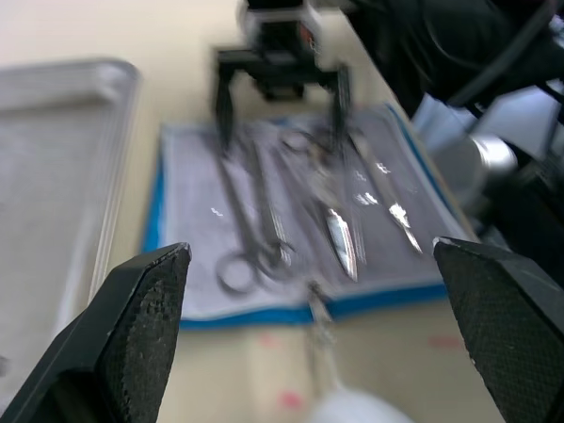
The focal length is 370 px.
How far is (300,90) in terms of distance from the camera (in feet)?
1.010

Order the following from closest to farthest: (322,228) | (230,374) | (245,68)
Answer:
(230,374) → (322,228) → (245,68)

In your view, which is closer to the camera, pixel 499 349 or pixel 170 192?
pixel 499 349

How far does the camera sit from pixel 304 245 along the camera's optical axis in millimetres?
219

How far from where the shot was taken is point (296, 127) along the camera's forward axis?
0.287m

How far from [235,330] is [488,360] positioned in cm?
13.4

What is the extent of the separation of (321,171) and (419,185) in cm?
6.5

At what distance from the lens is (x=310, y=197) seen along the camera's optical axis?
24.2cm

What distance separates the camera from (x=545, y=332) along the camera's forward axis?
0.199 feet

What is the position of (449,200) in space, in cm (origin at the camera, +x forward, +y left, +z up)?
(23.6, -10.7, 0.7)

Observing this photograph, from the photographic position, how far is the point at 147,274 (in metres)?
0.073

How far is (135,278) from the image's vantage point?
7.1cm

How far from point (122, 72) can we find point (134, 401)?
1.101 ft

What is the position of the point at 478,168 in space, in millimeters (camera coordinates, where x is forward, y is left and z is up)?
(421, -224, 49)

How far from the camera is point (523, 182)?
378 mm

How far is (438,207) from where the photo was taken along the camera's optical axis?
23.2cm

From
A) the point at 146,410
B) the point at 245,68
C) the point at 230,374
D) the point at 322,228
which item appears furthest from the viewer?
the point at 245,68

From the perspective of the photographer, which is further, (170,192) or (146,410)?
(170,192)

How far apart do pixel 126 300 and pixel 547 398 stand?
73 mm

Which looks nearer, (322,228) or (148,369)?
(148,369)

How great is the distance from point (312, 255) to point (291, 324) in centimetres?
4.3

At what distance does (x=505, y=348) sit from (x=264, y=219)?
168 mm

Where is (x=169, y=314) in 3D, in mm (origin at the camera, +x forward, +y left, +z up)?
(83, 26, -23)
